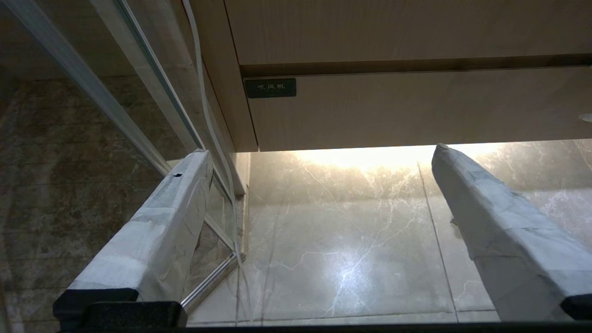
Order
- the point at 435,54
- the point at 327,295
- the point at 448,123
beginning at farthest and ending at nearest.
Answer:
the point at 327,295
the point at 448,123
the point at 435,54

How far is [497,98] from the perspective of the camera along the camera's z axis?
2.123 ft

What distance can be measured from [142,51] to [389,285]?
0.815 meters

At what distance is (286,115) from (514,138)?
2.040 ft

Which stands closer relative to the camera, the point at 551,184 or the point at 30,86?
the point at 551,184

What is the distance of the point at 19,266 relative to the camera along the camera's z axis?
855 mm

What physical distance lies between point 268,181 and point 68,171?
0.676 m

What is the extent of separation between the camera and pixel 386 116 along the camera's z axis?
0.692 meters

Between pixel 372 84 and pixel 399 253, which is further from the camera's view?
pixel 399 253

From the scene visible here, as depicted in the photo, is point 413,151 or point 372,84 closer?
point 372,84

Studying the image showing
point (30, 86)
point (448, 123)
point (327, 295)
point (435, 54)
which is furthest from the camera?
point (30, 86)

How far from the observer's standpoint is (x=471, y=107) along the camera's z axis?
0.673m

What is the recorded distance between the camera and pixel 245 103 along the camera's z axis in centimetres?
62.9

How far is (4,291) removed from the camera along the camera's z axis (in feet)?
2.706

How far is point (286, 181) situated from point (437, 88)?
21.69 inches

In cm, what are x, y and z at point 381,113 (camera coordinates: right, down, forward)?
(19.0, -13.3, 67.7)

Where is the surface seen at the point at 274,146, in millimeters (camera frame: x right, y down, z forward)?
(-59, -67, 787)

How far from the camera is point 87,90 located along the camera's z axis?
0.909 feet

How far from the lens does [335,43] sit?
1.652ft

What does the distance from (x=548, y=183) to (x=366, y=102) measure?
0.785 m

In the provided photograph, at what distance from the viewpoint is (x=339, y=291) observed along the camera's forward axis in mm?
847

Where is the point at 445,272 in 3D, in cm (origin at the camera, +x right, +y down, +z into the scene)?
(42.8, 29.2, 86.4)

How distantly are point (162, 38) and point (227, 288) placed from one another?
675 mm
